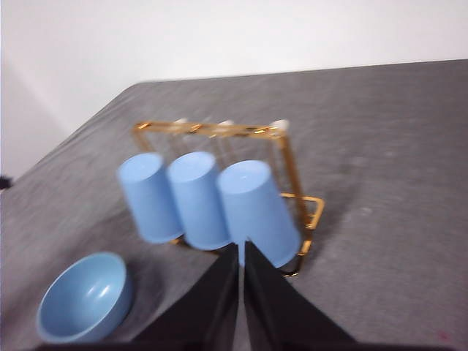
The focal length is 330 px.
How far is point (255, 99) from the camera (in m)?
0.758
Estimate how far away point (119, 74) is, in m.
1.111
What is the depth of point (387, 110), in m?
0.579
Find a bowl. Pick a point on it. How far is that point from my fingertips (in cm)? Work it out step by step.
Where the fingertips would meet: at (242, 253), depth ~ 12.3 cm
Bowl: at (84, 296), depth ~ 46.2 cm
Forward = object depth - fingertip depth = 46.2 - 12.3 = 33.9 cm
Right of the fingertips ~ -21.7 cm
Down from the fingertips ~ 14.1 cm
Distance = sqrt(forward**2 + right**2 + down**2) = sqrt(33.9**2 + (-21.7)**2 + 14.1**2) = 42.6 cm
